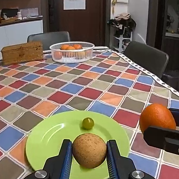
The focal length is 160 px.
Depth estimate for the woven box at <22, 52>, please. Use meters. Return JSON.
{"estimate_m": 0.861}
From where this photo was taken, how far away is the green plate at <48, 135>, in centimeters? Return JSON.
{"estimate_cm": 36.4}
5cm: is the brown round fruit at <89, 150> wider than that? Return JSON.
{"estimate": false}
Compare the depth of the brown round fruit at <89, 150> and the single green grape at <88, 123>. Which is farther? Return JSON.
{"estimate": "single green grape"}
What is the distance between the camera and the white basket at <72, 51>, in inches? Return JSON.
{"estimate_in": 33.3}
